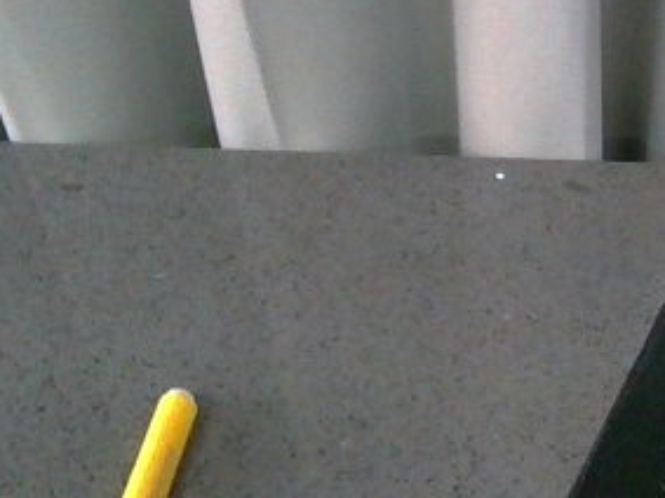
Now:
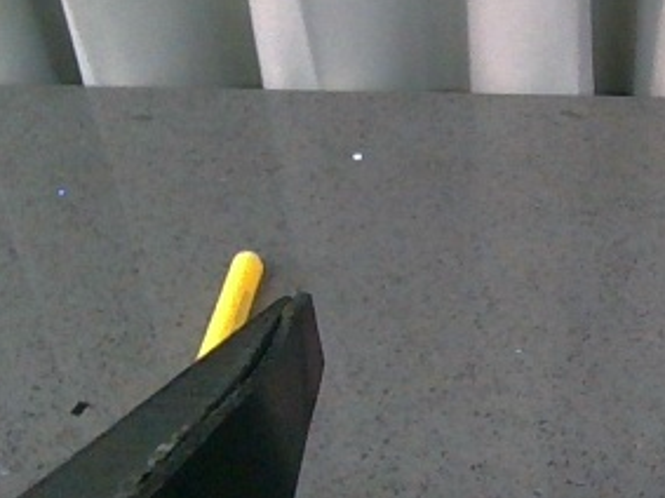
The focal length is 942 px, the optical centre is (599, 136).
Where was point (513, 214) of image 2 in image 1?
[504, 328]
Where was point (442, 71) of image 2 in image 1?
[429, 122]
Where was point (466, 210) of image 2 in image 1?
[448, 322]
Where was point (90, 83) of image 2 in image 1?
[14, 138]
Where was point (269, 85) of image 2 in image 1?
[224, 144]
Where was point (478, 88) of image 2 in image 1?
[468, 150]
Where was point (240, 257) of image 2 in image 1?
[168, 396]
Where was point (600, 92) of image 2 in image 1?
[610, 157]
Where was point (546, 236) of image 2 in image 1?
[543, 360]
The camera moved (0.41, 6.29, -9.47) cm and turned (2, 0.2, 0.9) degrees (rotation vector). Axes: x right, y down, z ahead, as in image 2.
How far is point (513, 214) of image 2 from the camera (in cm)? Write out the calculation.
In image 1: (504, 328)
Lens distortion: small
With the camera's turn undone = (504, 328) rotated by (-2, -0.2, -0.9) degrees = (503, 364)
Parallax in y = 364 − 214 = 150 px
Pixels from centre = 364 − 136 = 228 px
Depth = (focal length × move down − pixels from centre × move ahead) / parallax = (942 × 6.29 − 228 × (-9.47)) / 150 = (5925.18 − (-2159.16)) / 150 = 8084.34 / 150 = 53.9 cm
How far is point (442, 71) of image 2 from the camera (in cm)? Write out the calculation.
In image 1: (429, 122)
Lens distortion: small
With the camera's turn undone = (429, 122) rotated by (-2, -0.2, -0.9) degrees = (426, 158)
Parallax in y = 158 − 71 = 87 px
Pixels from centre = 158 − 136 = 22 px
Depth = (focal length × move down − pixels from centre × move ahead) / parallax = (942 × 6.29 − 22 × (-9.47)) / 87 = (5925.18 − (-208.34)) / 87 = 6133.52 / 87 = 70.5 cm
